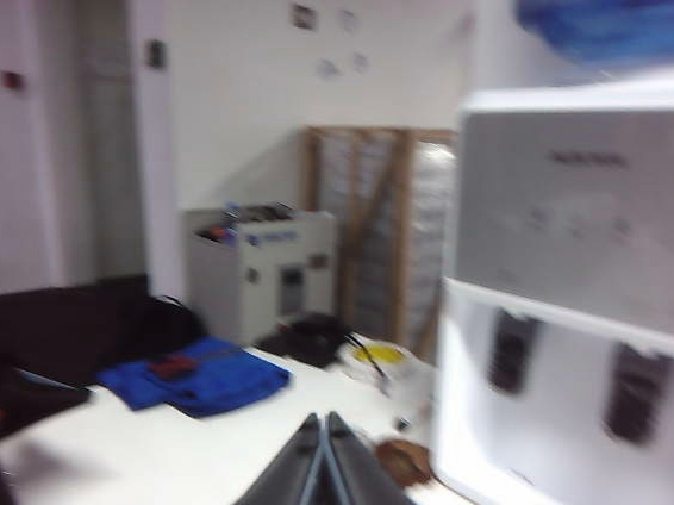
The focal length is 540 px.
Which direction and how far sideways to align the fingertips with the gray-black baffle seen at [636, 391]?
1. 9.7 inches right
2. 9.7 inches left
1
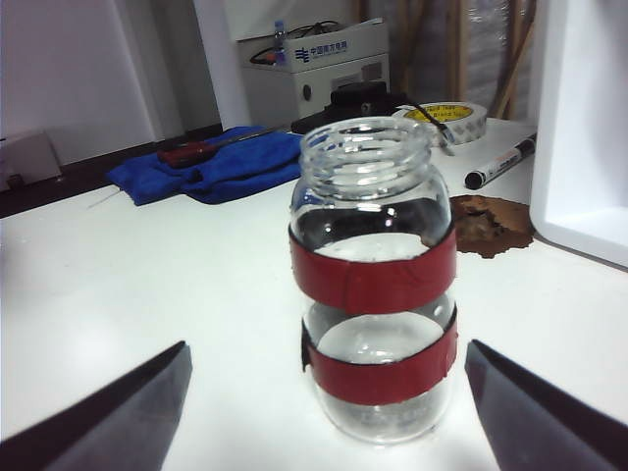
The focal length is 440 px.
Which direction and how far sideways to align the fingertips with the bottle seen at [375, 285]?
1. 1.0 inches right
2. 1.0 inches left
1
